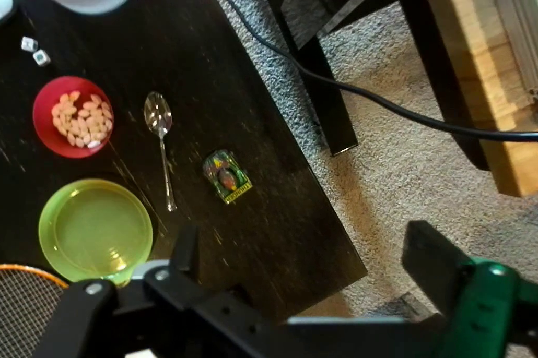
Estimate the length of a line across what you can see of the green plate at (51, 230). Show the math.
True size ~ 18.7 cm
Edge pixels: (38, 225), (152, 237)
Size in the image = sqrt((152 - 38)**2 + (237 - 225)**2) = 115 px
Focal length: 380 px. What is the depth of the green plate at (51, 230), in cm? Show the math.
Depth = focal length * true size / size in the image = 380 * 18.7 / 115 = 61.8 cm
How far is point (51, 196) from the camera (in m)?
0.64
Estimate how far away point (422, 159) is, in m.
1.04
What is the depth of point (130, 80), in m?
0.62
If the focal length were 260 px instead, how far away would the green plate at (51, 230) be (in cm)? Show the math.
Depth = focal length * true size / size in the image = 260 * 18.7 / 115 = 42.3 cm
